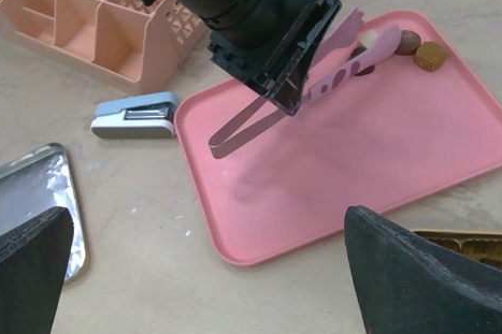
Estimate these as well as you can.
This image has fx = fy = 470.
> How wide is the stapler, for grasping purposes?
4.9 centimetres
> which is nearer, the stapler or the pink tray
The pink tray
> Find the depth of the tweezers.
46.3 centimetres
